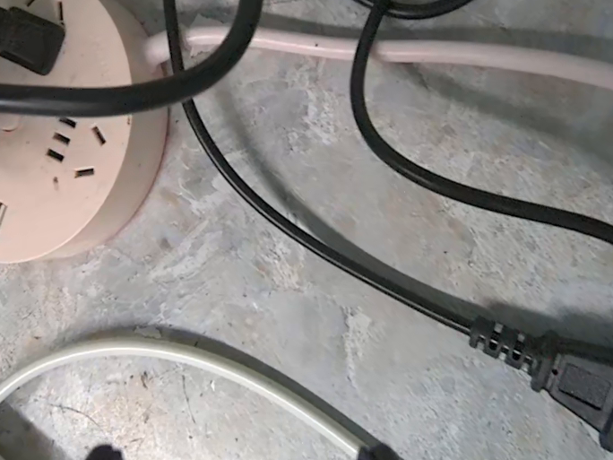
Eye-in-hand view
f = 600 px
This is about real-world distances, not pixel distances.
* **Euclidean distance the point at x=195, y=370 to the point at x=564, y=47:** 17 cm
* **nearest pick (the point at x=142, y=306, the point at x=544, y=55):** The point at x=544, y=55
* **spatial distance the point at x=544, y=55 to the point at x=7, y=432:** 25 cm
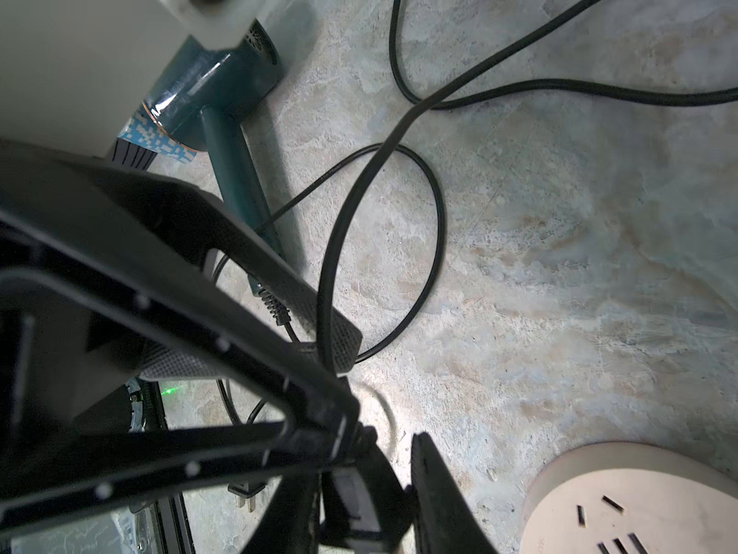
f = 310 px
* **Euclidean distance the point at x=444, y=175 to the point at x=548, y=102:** 7 cm
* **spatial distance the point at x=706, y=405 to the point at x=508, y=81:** 19 cm
